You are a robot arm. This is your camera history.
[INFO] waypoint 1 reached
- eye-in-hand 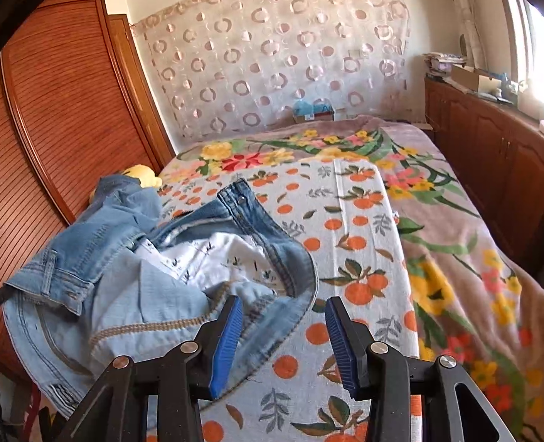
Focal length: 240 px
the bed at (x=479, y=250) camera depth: 462 mm
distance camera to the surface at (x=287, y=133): 1350 mm
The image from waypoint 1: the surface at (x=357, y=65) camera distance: 1567 mm
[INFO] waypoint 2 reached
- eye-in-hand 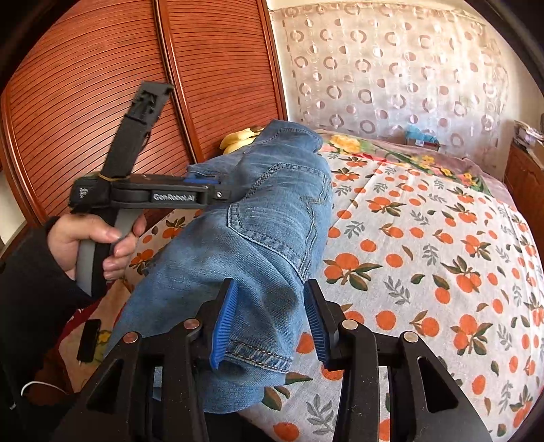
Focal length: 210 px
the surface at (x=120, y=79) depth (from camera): 446 mm
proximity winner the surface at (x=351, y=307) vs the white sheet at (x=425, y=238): The surface at (x=351, y=307)
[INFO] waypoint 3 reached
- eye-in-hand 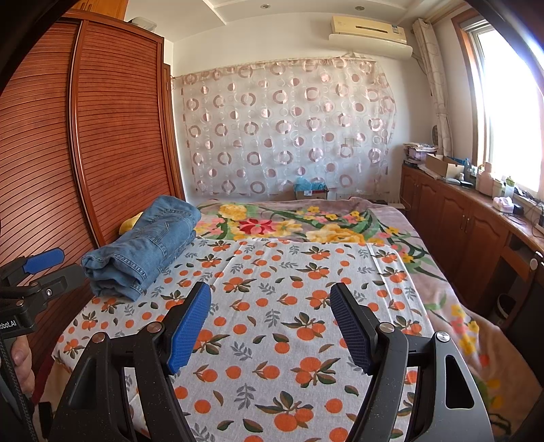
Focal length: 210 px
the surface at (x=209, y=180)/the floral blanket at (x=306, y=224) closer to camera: The floral blanket at (x=306, y=224)
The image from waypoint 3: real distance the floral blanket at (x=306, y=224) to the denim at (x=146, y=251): 961 mm
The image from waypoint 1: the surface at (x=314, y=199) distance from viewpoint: 371 mm
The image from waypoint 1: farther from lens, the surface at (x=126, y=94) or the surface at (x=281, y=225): The surface at (x=126, y=94)
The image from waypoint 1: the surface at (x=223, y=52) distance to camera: 1629 mm
